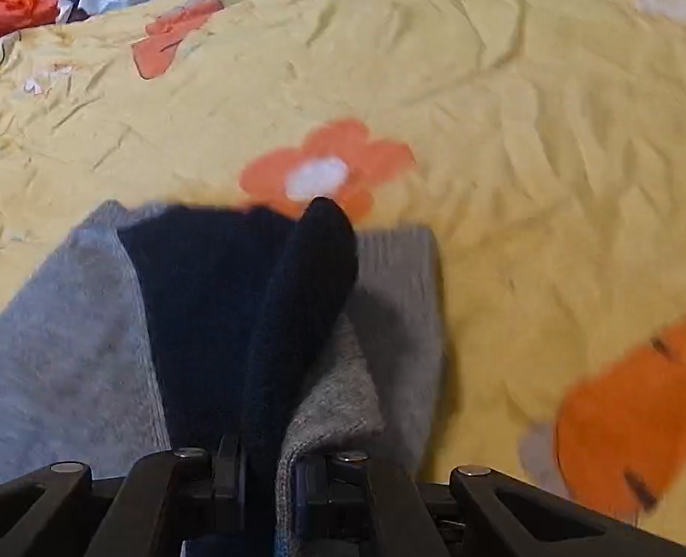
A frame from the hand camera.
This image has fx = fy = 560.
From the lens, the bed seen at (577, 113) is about 265 millimetres away.
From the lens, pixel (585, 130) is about 254 millimetres away.
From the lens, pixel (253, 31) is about 451 millimetres away.
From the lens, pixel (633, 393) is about 165 millimetres away.
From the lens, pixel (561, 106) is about 272 millimetres away.
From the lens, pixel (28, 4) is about 825 millimetres away.
